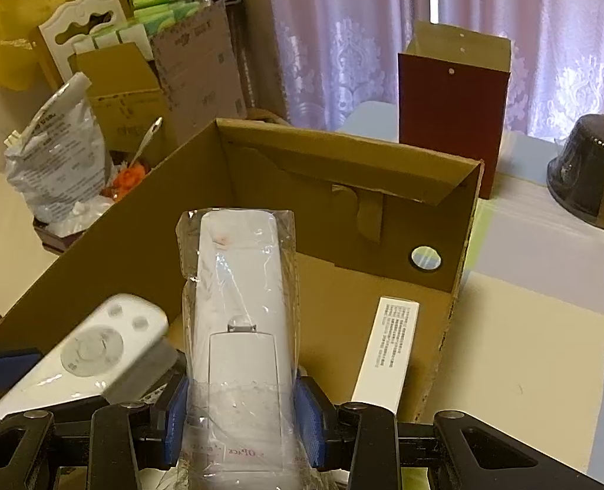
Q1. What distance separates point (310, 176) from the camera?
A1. ~33.8 centimetres

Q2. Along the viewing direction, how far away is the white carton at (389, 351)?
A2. ~23.8 centimetres

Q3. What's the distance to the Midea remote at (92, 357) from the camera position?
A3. ~17.9 centimetres

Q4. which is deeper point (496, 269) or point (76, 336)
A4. point (496, 269)

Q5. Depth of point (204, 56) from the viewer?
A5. ~109.2 centimetres

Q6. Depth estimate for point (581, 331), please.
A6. ~31.5 centimetres

